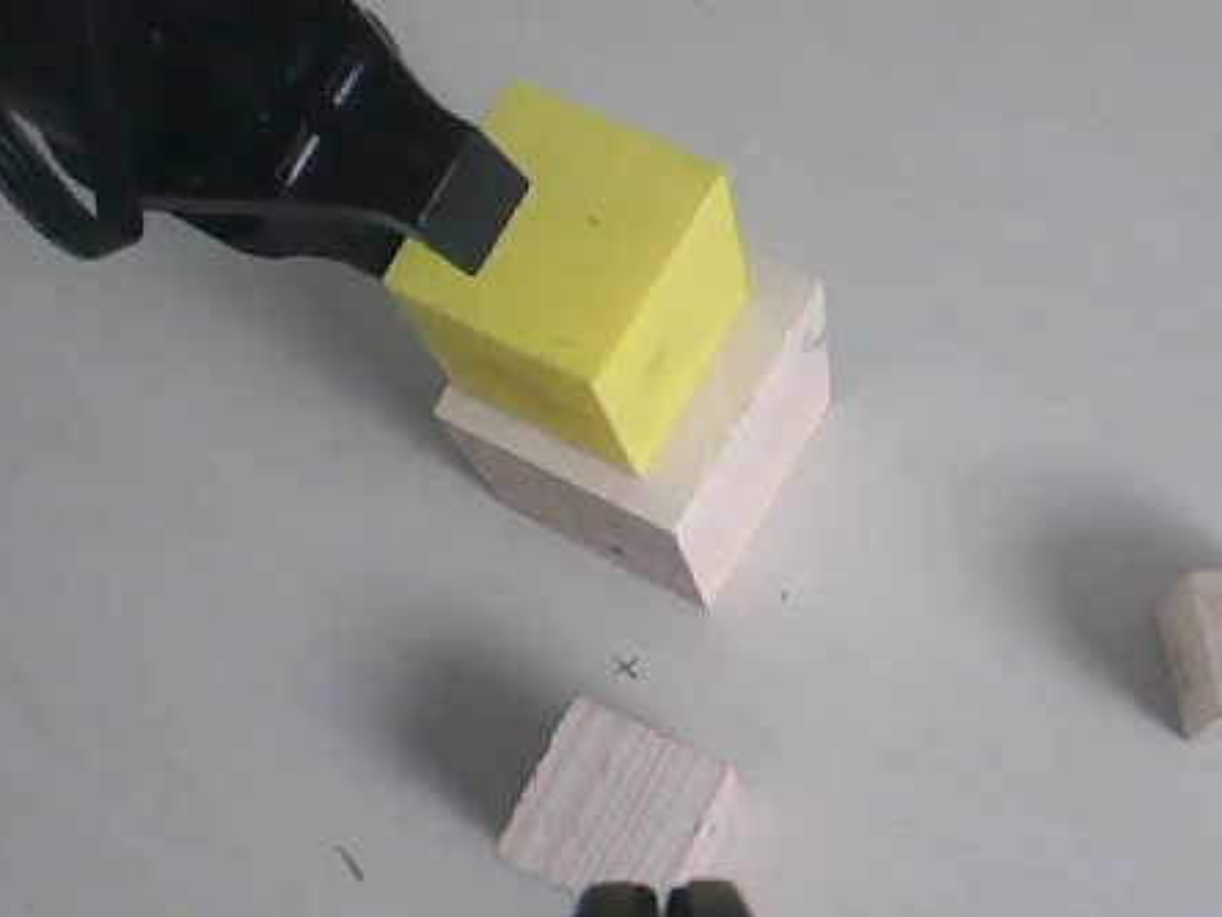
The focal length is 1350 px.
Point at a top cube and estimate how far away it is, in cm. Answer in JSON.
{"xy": [598, 315], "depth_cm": 30.3}
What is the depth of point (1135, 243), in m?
0.44
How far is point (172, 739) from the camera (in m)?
0.45
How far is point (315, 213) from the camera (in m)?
0.27
